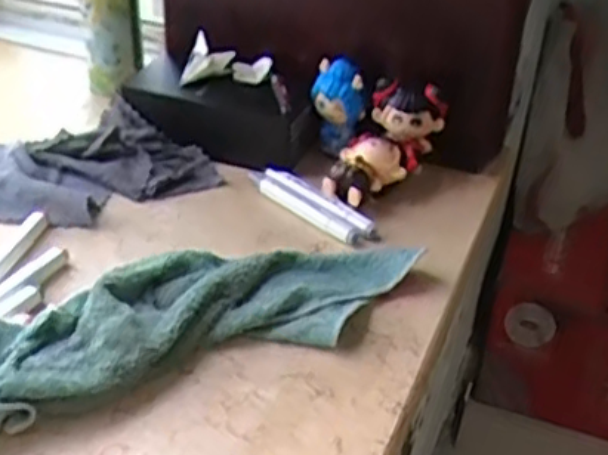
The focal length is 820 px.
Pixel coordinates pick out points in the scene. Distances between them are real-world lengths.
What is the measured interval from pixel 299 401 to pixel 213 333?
84 mm

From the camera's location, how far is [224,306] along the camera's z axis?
614 millimetres

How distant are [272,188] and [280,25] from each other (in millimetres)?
221

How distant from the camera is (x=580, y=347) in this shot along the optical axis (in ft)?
4.139

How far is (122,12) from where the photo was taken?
89.4cm

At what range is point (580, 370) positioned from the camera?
1.275 meters

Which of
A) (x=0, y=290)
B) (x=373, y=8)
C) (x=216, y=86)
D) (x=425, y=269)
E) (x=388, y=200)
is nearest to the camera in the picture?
(x=0, y=290)

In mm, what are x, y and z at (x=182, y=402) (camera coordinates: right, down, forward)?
(-82, 119, 559)

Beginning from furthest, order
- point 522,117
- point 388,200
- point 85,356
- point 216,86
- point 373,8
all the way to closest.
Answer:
point 522,117 > point 373,8 > point 216,86 > point 388,200 > point 85,356

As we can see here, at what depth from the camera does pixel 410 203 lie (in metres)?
0.783

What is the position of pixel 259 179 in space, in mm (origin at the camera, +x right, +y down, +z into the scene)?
(-43, -47, 798)

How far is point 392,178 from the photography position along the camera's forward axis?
76.6 cm

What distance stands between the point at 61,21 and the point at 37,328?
62.3 centimetres

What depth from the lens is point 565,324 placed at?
1249mm

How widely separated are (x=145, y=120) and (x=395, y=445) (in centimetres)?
44.0

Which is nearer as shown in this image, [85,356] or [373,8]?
[85,356]

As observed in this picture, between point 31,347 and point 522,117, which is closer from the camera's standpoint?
point 31,347

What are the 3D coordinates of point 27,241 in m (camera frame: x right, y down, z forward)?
(-0.232, 0.012, 0.695)

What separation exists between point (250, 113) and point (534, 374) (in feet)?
2.417

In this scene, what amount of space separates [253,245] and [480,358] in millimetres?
665

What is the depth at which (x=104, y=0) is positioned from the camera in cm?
88.0

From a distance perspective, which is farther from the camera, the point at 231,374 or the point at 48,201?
the point at 48,201

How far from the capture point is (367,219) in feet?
2.377
